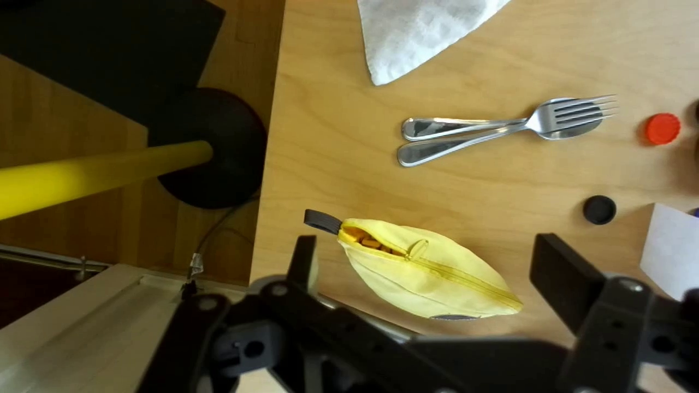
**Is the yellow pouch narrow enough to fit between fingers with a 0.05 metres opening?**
no

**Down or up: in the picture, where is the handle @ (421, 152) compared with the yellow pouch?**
up

